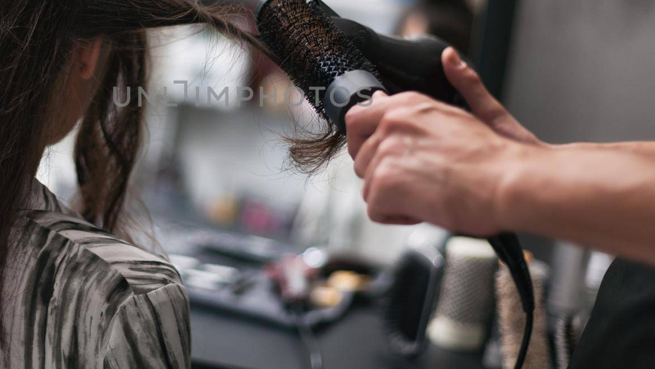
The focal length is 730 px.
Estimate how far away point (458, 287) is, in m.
1.11
